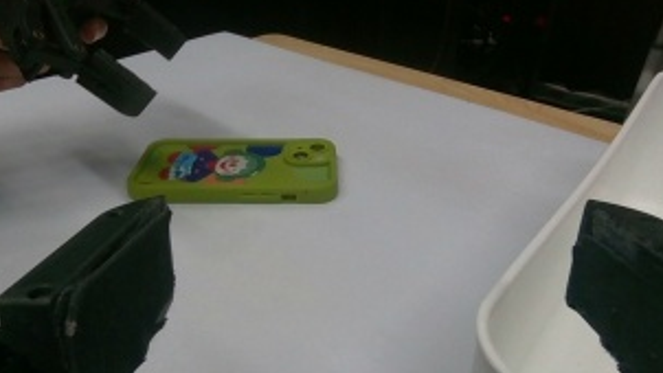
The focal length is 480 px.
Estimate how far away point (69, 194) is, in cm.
34.9
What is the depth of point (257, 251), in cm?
29.5
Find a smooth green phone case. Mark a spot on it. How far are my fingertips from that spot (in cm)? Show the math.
Where the fingertips would meet: pixel (359, 224), depth ≈ 11.2 cm
Smooth green phone case: pixel (194, 170), depth ≈ 35.3 cm
Ahead = object depth − fingertip depth = 35.3 − 11.2 = 24.1 cm
Right of the fingertips ≈ -10.3 cm
Down from the fingertips ≈ -2.6 cm
Total distance = √(ahead² + right² + down²) = √(24.1² + (-10.3)² + (-2.6)²) = 26.3 cm
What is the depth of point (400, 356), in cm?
22.9
